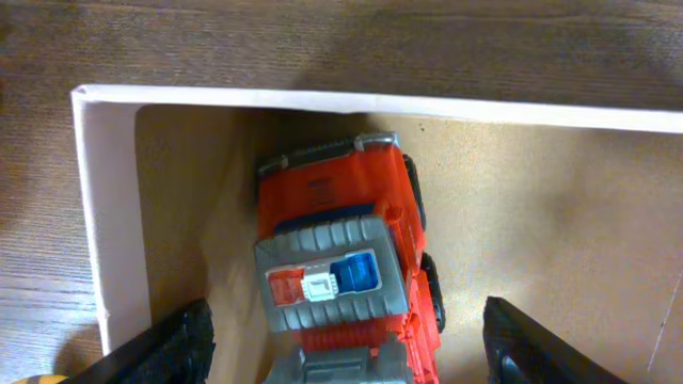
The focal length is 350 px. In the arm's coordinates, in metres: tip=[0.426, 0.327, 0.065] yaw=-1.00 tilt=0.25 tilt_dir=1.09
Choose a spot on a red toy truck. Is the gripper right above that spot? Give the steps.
Red toy truck: at (342, 245)
Going straight down, the gripper lands at: (337, 317)
Offset right in the image ≈ 0.000 m
Offset up in the image ≈ 0.019 m
Image right, in the arm's axes = (cos(yaw), sin(yaw)) = (cos(-1.00), sin(-1.00)) = (0.540, -0.841)
Image up, in the arm's axes = (-sin(yaw), cos(yaw)) = (0.841, 0.540)
Move = offset right × image right + offset up × image up = 0.000 × (0.540, -0.841) + 0.019 × (0.841, 0.540) = (0.016, 0.010) m
Goal = tip + move = (0.426, 0.327) + (0.016, 0.010) = (0.442, 0.337) m
Length of the move = √(0.016² + 0.010²) = 0.019 m
Lined up (within 0.02 m)? 0.019 < 0.02, so yes
